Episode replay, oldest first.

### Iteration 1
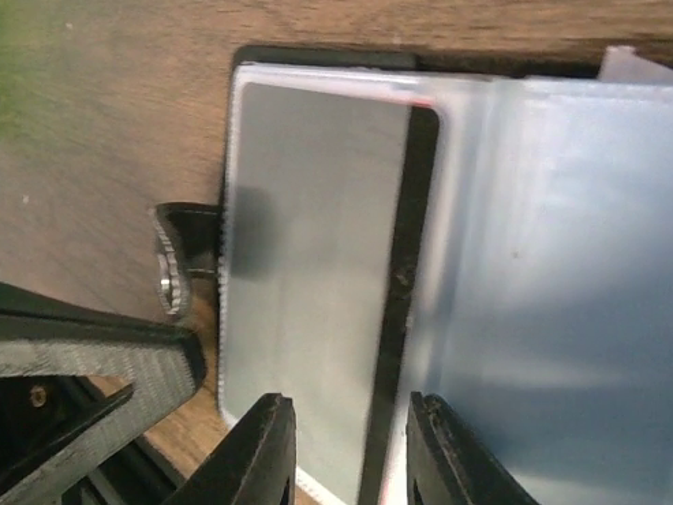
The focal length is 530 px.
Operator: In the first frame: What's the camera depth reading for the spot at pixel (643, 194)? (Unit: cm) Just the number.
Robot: 6.2
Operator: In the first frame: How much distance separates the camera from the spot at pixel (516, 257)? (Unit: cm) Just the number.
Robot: 7.8

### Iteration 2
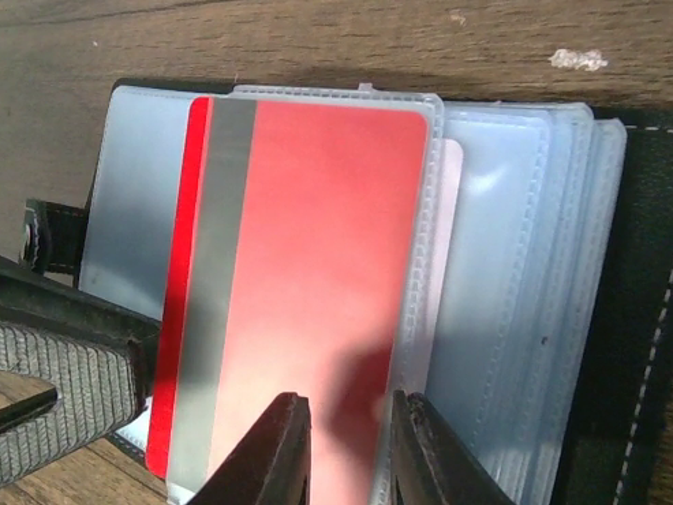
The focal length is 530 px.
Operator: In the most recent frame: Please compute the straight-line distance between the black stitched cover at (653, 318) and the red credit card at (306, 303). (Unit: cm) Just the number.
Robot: 5.8
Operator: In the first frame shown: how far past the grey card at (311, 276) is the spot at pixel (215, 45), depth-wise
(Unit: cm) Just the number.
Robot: 2.7

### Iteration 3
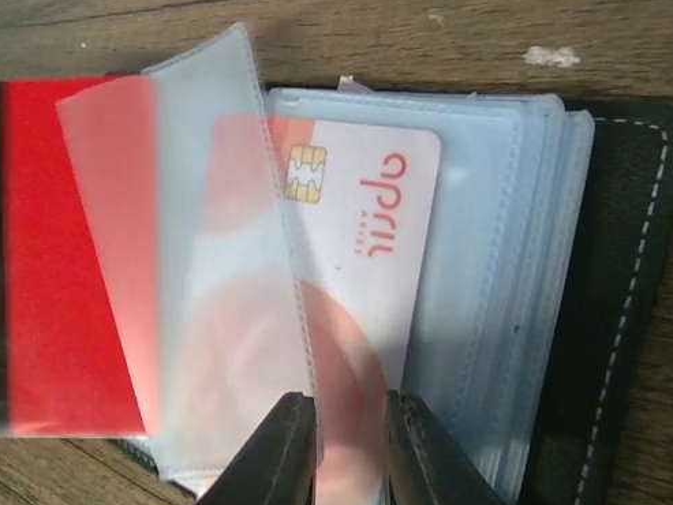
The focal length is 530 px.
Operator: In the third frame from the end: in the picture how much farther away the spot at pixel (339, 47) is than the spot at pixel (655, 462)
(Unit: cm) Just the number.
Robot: 4.4
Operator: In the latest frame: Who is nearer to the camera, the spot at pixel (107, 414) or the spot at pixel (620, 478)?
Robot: spot at pixel (620, 478)
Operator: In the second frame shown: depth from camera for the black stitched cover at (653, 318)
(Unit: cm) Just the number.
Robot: 7.9
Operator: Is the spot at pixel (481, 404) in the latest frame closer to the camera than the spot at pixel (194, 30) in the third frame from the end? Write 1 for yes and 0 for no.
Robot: 1
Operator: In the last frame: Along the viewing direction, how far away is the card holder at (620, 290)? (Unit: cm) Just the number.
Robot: 8.1
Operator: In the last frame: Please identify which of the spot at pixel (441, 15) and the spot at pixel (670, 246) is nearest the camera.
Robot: spot at pixel (670, 246)
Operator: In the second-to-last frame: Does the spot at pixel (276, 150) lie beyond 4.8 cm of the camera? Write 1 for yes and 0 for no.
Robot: 1
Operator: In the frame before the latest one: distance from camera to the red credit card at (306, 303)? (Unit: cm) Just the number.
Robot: 10.3
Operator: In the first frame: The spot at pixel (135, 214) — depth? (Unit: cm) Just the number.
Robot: 18.9
